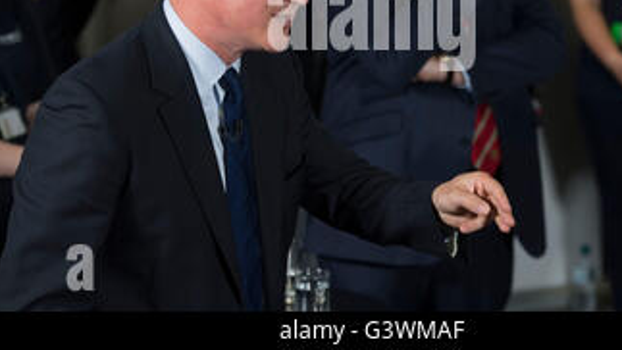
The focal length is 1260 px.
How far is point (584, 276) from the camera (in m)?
4.121
